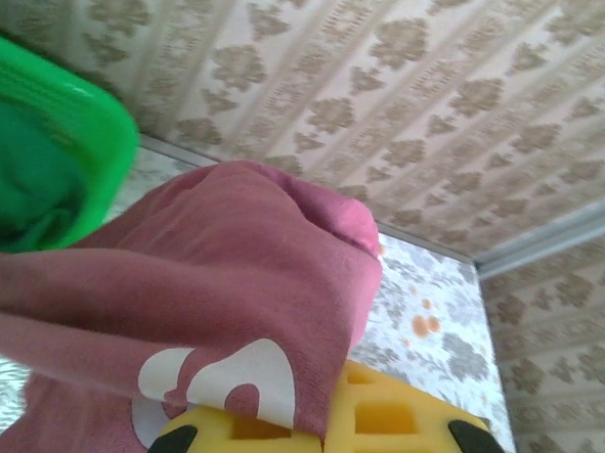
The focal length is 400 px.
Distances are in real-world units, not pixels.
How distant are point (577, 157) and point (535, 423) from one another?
0.505 meters

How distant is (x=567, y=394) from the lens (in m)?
0.709

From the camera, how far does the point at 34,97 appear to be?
43.7cm

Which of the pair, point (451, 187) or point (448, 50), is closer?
point (448, 50)

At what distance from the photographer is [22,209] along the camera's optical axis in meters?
0.385

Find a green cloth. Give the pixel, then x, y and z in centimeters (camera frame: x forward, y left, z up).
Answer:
[25, 181], at (38.7, 26.5, 4.3)

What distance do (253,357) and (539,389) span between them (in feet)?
2.901

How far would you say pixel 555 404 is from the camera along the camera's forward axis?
2.370ft

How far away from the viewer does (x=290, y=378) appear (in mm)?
65

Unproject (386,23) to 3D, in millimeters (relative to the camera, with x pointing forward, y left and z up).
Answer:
(437, -93, 224)

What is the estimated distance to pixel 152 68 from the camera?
49.3cm

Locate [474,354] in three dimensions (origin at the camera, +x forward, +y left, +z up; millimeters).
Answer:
(755, -334, -248)

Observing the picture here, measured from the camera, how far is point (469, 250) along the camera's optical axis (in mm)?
897

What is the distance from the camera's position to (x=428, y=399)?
70 mm

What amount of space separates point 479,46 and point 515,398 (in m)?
0.691

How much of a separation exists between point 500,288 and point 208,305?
3.118 ft

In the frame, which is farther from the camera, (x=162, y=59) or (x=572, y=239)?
(x=572, y=239)

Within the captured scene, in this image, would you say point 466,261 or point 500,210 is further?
point 466,261
